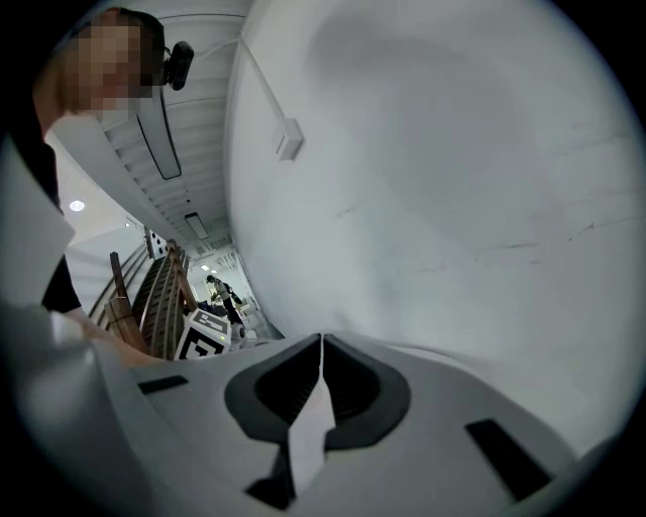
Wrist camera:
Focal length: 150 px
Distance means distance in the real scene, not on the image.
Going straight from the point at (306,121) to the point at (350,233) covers 30 cm.
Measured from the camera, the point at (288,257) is 69 cm away.
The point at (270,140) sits 46 cm from the camera.
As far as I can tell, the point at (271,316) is 220 cm from the camera.
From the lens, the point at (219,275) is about 502 cm away.
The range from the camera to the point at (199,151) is 119 cm.
